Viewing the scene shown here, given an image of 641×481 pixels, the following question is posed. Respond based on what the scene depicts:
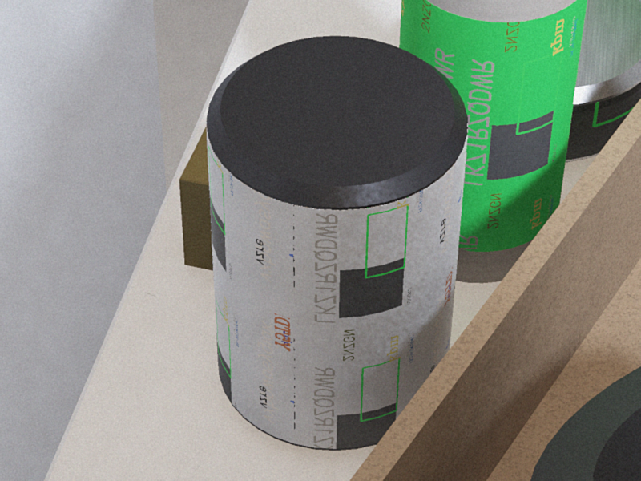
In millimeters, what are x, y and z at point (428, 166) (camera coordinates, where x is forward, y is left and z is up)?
(492, -29, 20)

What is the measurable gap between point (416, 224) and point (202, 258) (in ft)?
0.437

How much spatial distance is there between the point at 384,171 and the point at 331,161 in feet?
0.049

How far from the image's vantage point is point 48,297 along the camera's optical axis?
1.209 meters

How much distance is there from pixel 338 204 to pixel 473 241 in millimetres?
125

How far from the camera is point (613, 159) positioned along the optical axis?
0.545 meters

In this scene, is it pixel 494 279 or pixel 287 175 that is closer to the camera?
pixel 287 175

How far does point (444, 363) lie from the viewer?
0.485 m

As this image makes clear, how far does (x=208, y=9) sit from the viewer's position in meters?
1.787

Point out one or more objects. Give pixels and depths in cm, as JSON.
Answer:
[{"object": "can", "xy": [333, 235], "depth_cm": 49.1}]

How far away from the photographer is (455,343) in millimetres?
491

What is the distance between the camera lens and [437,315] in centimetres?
53.6

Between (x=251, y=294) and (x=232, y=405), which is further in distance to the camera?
(x=232, y=405)

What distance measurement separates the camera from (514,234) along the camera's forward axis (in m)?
0.599

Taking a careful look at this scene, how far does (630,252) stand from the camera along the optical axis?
1.971 feet

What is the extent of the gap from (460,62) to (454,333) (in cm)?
9.7

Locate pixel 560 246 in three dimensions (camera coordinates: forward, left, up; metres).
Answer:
(0.521, -0.069, -0.002)
